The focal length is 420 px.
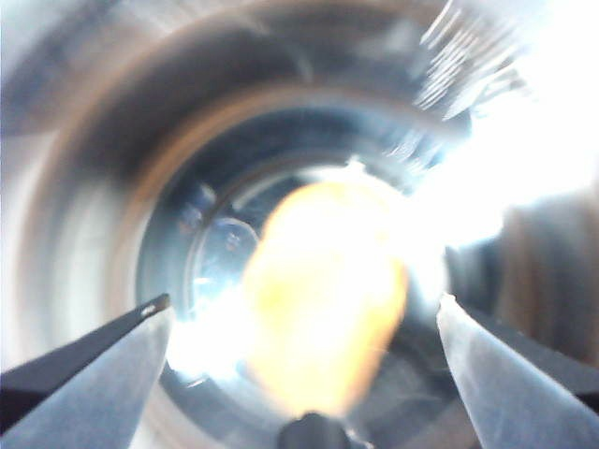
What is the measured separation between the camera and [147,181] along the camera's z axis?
7.61 inches

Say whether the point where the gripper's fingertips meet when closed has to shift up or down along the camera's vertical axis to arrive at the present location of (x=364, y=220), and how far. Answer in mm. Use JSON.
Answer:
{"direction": "up", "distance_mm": 27}

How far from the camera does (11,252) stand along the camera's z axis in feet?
0.483

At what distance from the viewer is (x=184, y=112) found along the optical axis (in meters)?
0.188

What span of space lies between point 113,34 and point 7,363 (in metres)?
0.123

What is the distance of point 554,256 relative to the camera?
16.5 cm

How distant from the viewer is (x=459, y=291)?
20.3 cm

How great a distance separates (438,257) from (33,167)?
0.174 meters

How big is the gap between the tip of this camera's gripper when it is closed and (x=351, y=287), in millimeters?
30

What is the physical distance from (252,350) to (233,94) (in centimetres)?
11.2

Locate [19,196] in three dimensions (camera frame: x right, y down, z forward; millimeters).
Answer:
(-101, -9, 148)

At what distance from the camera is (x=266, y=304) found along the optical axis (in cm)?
16.0

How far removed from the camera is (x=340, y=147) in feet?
0.692

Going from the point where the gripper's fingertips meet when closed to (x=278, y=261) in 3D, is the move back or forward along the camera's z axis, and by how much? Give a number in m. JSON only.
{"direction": "forward", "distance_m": 0.030}

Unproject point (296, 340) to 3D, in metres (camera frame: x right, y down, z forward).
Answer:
(-0.004, 0.044, 0.157)

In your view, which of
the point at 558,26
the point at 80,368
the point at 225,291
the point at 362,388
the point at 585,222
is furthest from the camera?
the point at 225,291

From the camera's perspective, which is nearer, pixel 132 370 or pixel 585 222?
pixel 132 370

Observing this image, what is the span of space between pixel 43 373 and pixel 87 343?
20 mm

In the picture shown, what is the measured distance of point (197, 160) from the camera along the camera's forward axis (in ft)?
0.664

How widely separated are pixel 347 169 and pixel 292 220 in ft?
0.196

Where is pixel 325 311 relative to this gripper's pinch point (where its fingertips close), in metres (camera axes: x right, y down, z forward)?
(0.007, 0.007, 0.023)

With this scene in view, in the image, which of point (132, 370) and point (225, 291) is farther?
point (225, 291)

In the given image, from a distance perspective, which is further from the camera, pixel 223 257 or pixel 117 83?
pixel 223 257

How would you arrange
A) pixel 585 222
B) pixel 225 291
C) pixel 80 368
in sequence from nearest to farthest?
pixel 80 368, pixel 585 222, pixel 225 291

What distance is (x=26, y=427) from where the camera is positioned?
0.063 meters

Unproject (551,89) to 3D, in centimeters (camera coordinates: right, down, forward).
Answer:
(8.0, -4.4, 13.9)

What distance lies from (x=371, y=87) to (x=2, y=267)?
0.158 meters
